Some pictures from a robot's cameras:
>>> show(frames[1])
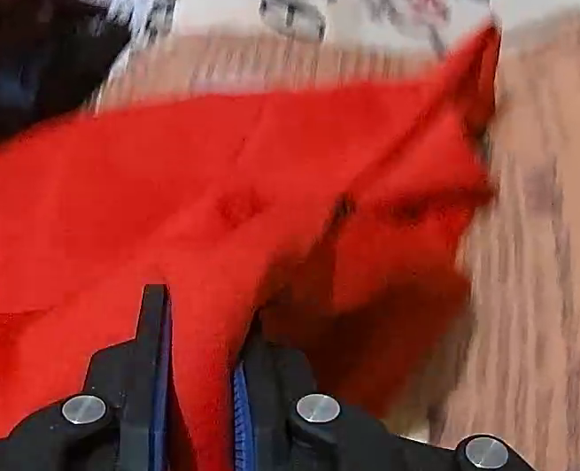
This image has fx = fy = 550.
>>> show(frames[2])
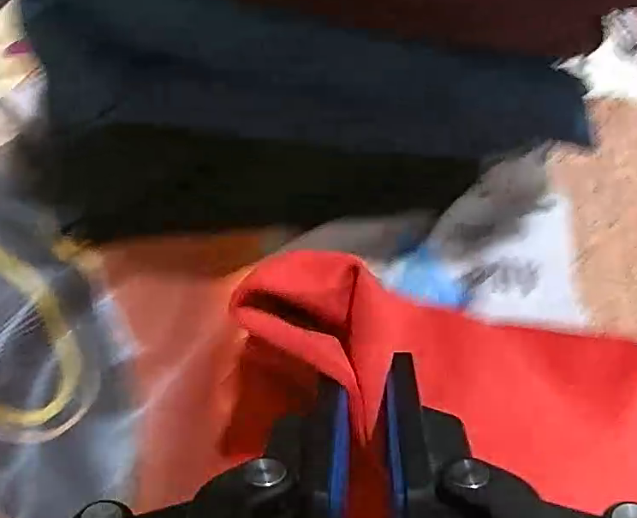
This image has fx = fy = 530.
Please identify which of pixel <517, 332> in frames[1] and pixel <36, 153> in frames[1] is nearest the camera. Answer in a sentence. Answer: When pixel <517, 332> in frames[1] and pixel <36, 153> in frames[1] are compared by distance to the camera, the closer is pixel <517, 332> in frames[1].
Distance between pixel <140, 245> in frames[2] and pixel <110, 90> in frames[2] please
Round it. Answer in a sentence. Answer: Taking depth into account, pixel <140, 245> in frames[2] and pixel <110, 90> in frames[2] are 8cm apart.
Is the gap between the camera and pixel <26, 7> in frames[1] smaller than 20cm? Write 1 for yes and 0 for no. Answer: 0
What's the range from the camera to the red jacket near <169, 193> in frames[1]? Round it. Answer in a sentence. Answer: The z-distance from the camera to the red jacket near <169, 193> in frames[1] is 31cm.
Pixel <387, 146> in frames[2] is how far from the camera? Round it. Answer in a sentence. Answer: The camera sees pixel <387, 146> in frames[2] at a depth of 21cm.
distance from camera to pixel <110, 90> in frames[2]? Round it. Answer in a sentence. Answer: The distance between the lens and pixel <110, 90> in frames[2] is 16cm.
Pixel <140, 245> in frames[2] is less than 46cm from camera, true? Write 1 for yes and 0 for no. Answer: 1
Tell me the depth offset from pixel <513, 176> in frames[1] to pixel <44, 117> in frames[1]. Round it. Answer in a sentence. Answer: Along the depth axis, pixel <44, 117> in frames[1] lies beyond pixel <513, 176> in frames[1] by 13cm.
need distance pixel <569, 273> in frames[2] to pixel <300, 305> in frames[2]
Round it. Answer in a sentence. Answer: Taking depth into account, pixel <569, 273> in frames[2] and pixel <300, 305> in frames[2] are 15cm apart.
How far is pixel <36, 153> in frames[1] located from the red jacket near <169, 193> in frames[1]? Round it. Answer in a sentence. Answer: The direct distance between pixel <36, 153> in frames[1] and the red jacket near <169, 193> in frames[1] works out to 12cm.
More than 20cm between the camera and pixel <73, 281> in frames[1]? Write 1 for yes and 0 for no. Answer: 1
